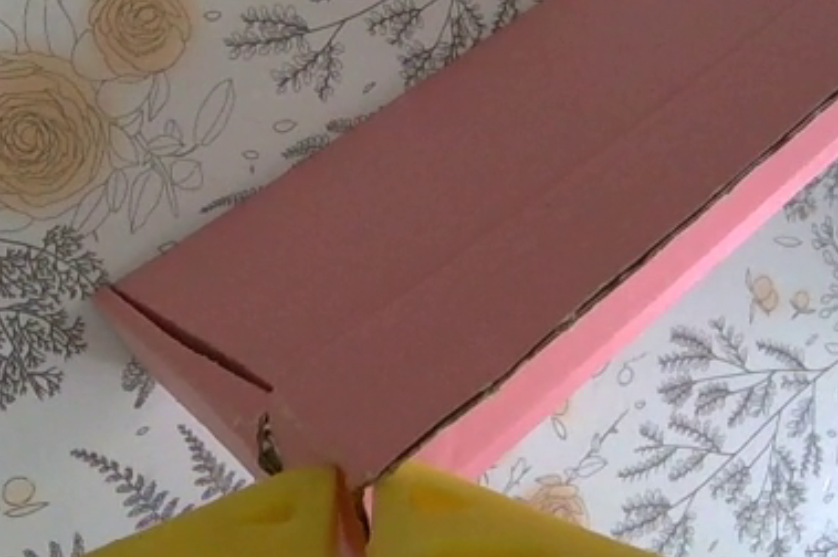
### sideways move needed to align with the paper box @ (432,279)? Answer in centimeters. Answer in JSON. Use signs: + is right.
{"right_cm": 1.2}

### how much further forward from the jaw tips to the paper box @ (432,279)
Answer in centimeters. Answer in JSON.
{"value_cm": 3.6}

